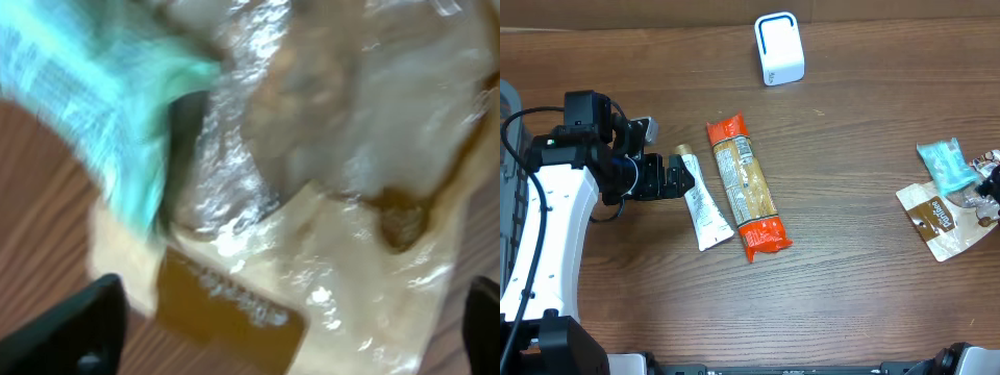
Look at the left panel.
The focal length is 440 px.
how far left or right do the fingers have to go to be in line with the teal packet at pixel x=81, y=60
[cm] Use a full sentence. Seen from the wrist camera, the teal packet at pixel x=81, y=60 is offset from the fingertips by 8.2 cm left.
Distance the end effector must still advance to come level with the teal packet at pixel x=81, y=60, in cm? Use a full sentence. In the pointing direction, the distance still to close between the jaws and the teal packet at pixel x=81, y=60 is 9.3 cm.
